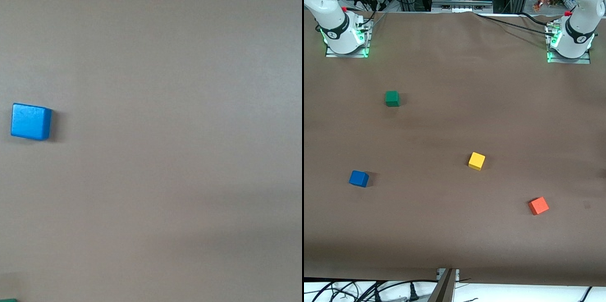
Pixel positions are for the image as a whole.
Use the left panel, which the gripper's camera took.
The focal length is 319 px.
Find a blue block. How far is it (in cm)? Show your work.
Position in the image: (30, 122)
Edges: (29, 138), (33, 105)
Apparent span = √((33 − 29)² + (138 − 105)²) = 33 px
True span ≈ 5.0 cm
Distance = focal length × true span ÷ apparent span = 319 × 5.0 ÷ 33 = 48.3 cm
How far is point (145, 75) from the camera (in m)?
0.51
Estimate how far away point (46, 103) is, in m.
0.52
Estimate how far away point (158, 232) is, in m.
0.57
